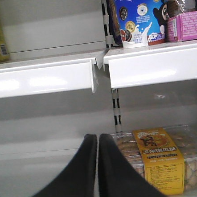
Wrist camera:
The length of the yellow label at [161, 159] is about 14.7 cm.
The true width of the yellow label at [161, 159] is 7.2 cm.
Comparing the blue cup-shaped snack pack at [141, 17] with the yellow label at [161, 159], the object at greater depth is the yellow label.
